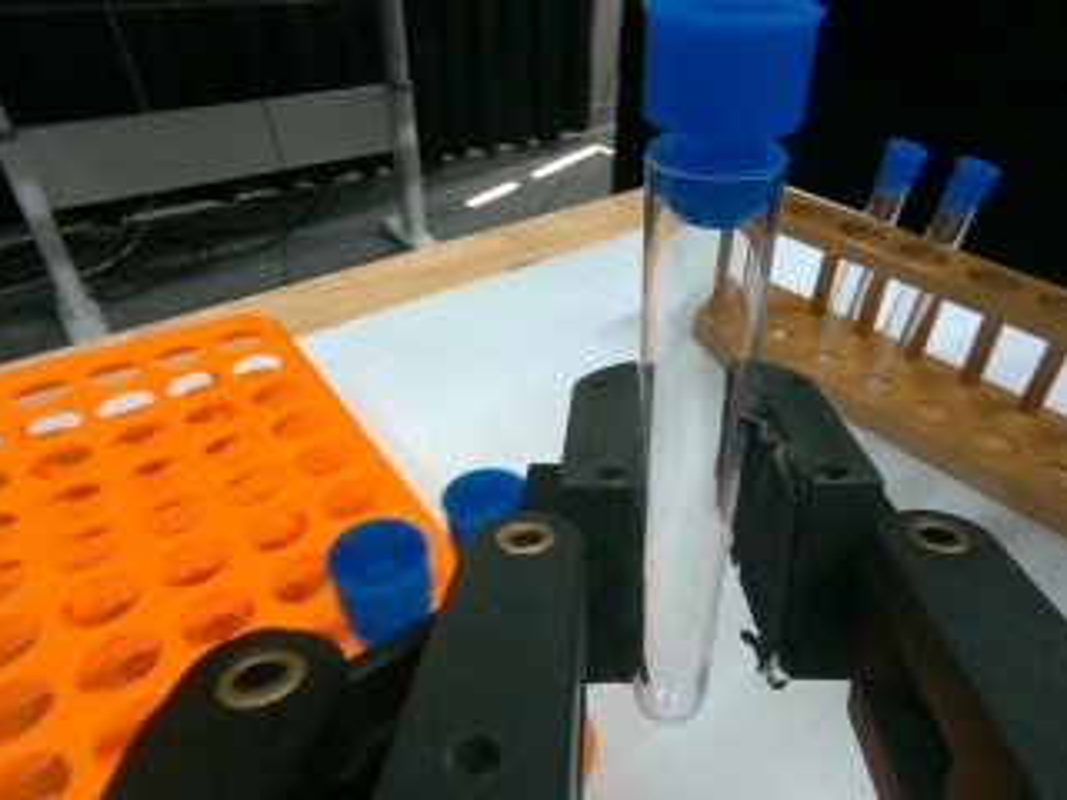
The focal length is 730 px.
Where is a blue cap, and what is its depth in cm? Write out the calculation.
Location: (378, 558)
Endpoints: (337, 599), (426, 554)
Size in pixels = √((426 − 337)² + (599 − 554)²) = 100 px
True size ≈ 1.5 cm
Depth = focal length × true size ÷ size in pixels = 730 × 1.5 ÷ 100 = 10.9 cm
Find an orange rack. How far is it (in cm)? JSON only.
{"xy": [151, 471], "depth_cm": 23.3}
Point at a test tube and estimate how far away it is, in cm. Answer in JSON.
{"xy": [901, 158], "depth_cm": 30.4}
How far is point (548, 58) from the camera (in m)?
2.40
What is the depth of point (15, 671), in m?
0.17
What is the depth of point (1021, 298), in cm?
28.8
